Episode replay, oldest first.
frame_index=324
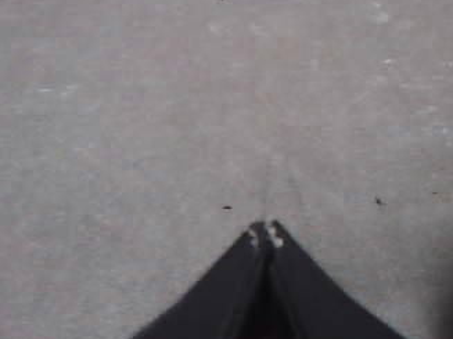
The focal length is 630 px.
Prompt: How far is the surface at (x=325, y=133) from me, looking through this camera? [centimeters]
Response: Looks like 35.4cm.

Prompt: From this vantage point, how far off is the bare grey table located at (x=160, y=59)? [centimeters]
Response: Roughly 43.4cm.

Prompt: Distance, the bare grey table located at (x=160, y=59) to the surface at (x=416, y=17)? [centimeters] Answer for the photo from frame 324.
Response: About 19.2cm.

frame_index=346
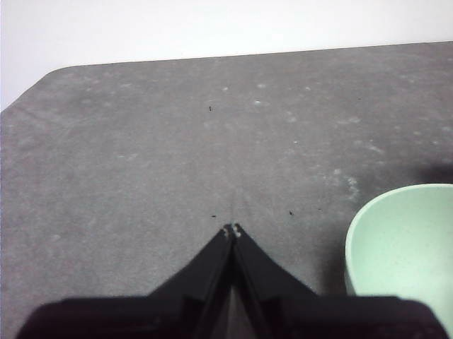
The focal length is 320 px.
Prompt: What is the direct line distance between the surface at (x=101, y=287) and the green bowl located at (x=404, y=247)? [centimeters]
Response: Straight line: 22.7cm.

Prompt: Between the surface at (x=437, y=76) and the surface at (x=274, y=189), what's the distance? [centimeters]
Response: Approximately 44.6cm.

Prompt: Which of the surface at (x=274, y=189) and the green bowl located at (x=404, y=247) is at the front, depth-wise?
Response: Pretty sure it's the green bowl located at (x=404, y=247).

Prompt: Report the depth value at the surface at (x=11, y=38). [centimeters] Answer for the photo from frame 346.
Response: Roughly 69.0cm.

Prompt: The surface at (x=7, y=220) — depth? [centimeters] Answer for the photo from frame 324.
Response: Around 32.2cm.

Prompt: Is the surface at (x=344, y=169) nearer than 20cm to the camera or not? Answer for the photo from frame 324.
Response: No

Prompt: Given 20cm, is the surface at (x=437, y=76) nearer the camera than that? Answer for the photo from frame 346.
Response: No

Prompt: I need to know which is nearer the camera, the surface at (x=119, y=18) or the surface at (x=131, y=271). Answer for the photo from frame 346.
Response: The surface at (x=131, y=271) is closest.

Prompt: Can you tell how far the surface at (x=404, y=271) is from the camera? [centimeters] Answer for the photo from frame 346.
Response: About 22.3cm.

